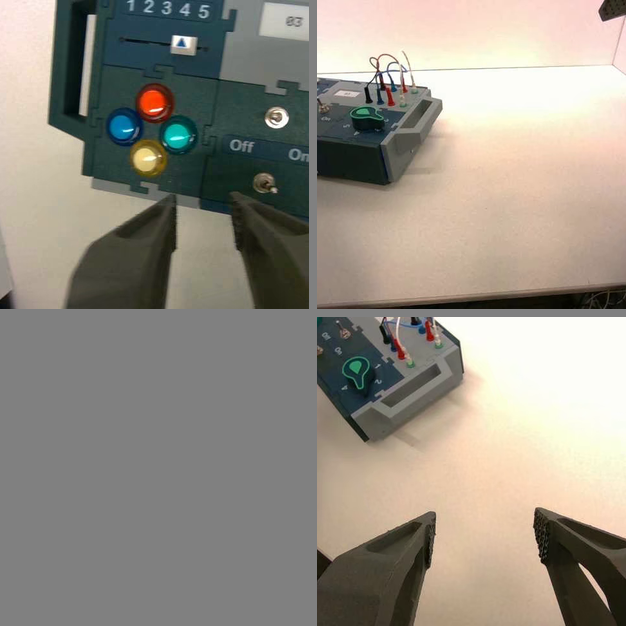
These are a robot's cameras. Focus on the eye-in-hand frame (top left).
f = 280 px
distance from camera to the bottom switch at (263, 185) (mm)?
234 mm
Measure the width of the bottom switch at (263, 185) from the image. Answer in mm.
18 mm
